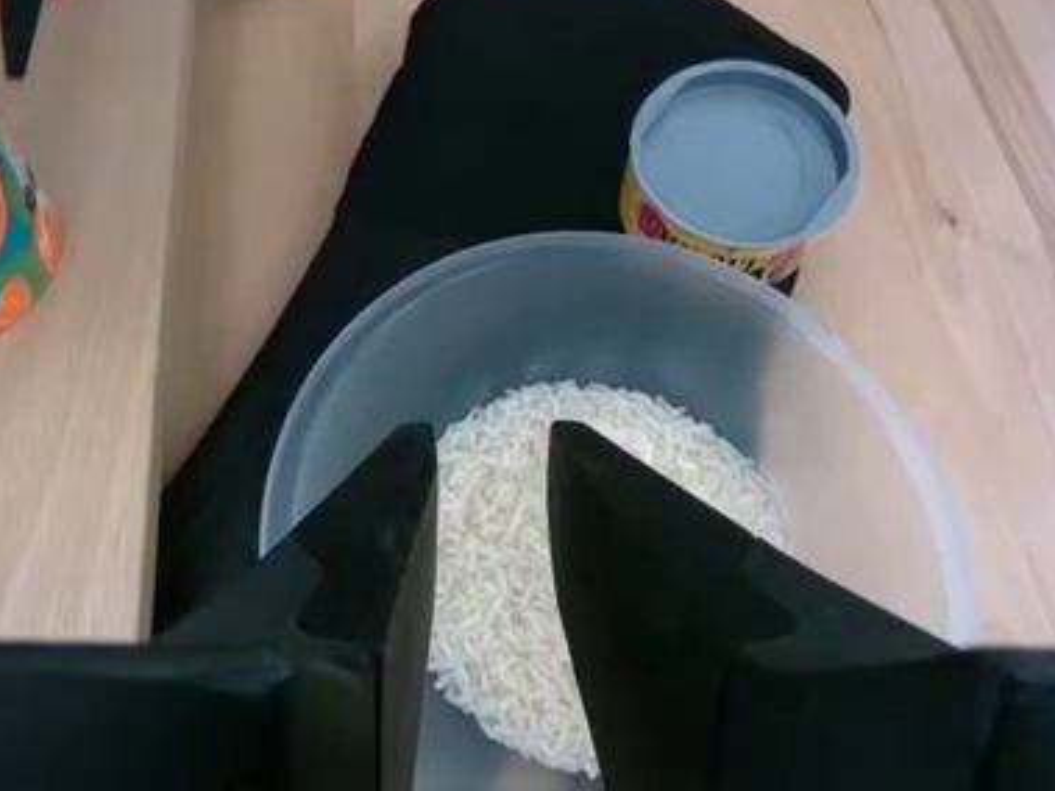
For someone standing in front of the camera and facing it, is the grey lid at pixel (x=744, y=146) to their right or left?
Answer:
left
Which border of the frame, right or left, lies nearest the grey lid?
Answer:
right
